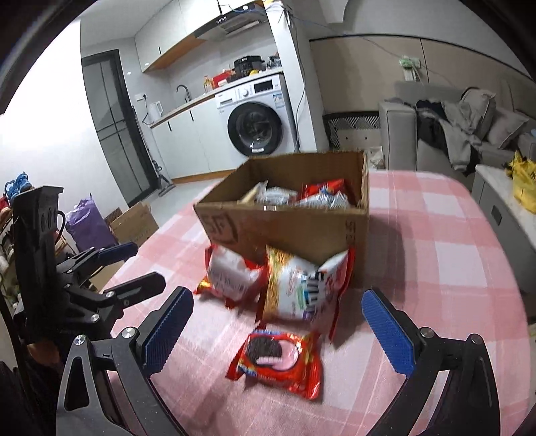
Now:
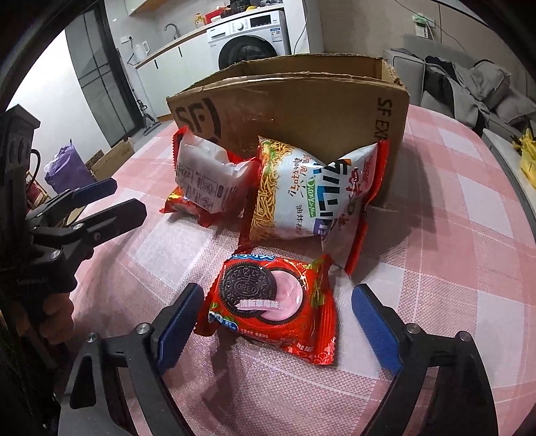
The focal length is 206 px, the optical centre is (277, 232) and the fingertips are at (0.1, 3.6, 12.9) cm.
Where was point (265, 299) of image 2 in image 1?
[274, 357]
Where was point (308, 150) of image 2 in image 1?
[301, 256]
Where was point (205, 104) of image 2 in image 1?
[224, 217]
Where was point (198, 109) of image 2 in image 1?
[219, 219]
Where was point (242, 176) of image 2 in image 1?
[256, 280]
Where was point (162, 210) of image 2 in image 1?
[194, 292]
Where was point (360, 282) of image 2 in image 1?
[340, 345]
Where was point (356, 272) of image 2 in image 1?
[337, 339]
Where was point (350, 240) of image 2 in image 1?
[331, 319]
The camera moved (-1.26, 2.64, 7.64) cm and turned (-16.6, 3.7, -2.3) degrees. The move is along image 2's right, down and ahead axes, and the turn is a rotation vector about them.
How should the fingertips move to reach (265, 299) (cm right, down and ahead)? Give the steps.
Match in image 1: (274, 357)
Lens distortion: too large to triangulate
Depth ≈ 11.4 cm
Right of the camera = (x - centre x) * depth / focal length = (265 - 277) * 11.4 / 206 = -0.7 cm
Down from the camera = (y - centre y) * depth / focal length = (299 - 232) * 11.4 / 206 = 3.7 cm
Offset = (right, down, depth) - fingertips = (-0.7, 3.7, 11.4) - (0.1, 3.6, 12.9) = (-0.8, 0.1, -1.5) cm
Between the fingers? yes
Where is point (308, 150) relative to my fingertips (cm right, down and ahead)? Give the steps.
Match in image 1: (301, 256)
Lens distortion: too large to triangulate
Depth ≈ 16.1 cm
Right of the camera ≈ 2.6 cm
Down from the camera ≈ -6.8 cm
Offset = (right, down, depth) - fingertips = (2.6, -6.8, 16.1) - (0.1, 3.6, 12.9) = (2.5, -10.4, 3.2) cm
Between the fingers? no
